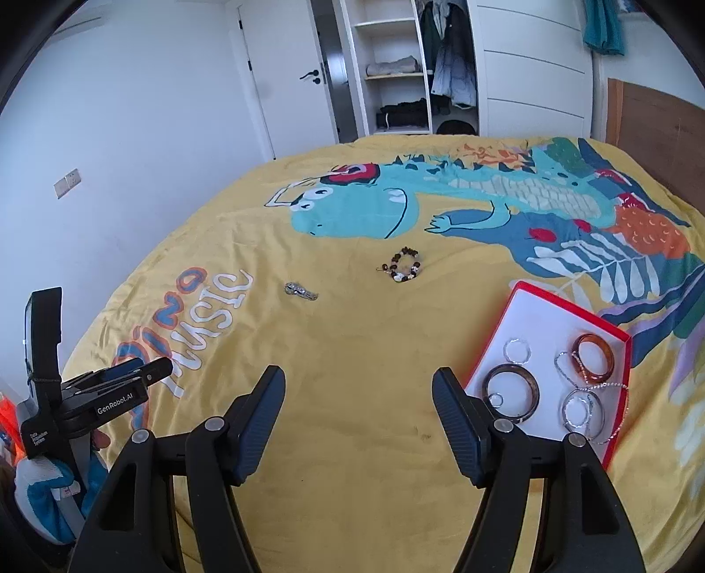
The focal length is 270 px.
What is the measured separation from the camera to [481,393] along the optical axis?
27.9cm

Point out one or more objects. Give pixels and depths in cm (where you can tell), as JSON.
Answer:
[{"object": "amber bangle", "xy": [593, 357]}, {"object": "dark bangle", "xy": [511, 392]}, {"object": "white door", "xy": [282, 83], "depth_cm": 153.6}, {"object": "wooden headboard", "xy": [656, 118]}, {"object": "open wardrobe", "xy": [396, 75], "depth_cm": 115.5}, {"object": "red tray", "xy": [502, 326]}]

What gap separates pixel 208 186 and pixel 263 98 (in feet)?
3.051

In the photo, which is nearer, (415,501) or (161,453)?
(161,453)

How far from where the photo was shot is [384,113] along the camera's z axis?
1436 mm

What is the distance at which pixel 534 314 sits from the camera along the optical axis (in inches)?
13.24

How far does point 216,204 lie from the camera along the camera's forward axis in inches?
36.55

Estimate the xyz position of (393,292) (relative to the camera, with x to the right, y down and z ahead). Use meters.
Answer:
(0.054, -0.013, 0.421)

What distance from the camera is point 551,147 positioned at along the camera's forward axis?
75.3cm

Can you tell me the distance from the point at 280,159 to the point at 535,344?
1346mm

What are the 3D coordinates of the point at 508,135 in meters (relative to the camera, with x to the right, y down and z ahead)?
(0.845, -0.935, 1.155)

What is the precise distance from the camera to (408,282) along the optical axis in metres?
0.428

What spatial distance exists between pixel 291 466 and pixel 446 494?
0.543ft

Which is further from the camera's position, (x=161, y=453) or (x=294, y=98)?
(x=294, y=98)

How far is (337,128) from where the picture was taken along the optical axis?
1.678 meters

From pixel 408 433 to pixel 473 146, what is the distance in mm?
1087

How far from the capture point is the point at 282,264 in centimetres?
52.0

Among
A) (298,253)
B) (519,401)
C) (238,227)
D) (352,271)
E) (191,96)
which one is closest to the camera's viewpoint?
(519,401)
